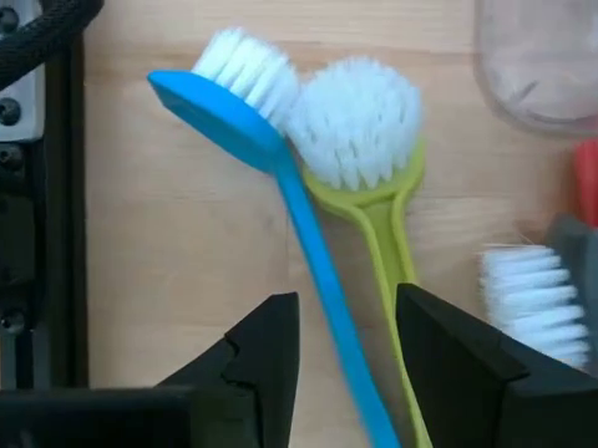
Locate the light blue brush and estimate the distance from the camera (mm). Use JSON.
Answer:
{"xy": [277, 162], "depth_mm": 134}

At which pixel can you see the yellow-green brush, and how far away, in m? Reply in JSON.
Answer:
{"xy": [371, 162], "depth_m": 0.121}

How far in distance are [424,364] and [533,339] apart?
0.045 metres

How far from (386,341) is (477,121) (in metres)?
0.086

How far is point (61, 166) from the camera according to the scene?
0.459ft

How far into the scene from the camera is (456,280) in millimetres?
143

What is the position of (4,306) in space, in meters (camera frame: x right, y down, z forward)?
(-0.094, 0.026, 0.128)

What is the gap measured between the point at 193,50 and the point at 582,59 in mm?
141

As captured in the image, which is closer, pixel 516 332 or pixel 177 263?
pixel 516 332

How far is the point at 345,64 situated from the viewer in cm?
12.2

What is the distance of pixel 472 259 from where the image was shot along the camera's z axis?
0.142 m

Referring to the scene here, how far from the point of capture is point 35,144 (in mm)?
134

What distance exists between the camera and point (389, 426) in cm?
13.4

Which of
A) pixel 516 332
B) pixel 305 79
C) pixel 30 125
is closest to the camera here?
pixel 516 332

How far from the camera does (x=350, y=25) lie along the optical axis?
0.491 ft

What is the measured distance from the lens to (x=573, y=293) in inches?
4.28

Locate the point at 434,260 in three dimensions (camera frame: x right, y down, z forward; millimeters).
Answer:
(49, 13, 144)

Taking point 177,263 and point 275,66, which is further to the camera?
point 177,263

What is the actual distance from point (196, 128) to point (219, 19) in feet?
0.157

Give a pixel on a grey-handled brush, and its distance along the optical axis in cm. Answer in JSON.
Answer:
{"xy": [558, 305], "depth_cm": 11.0}
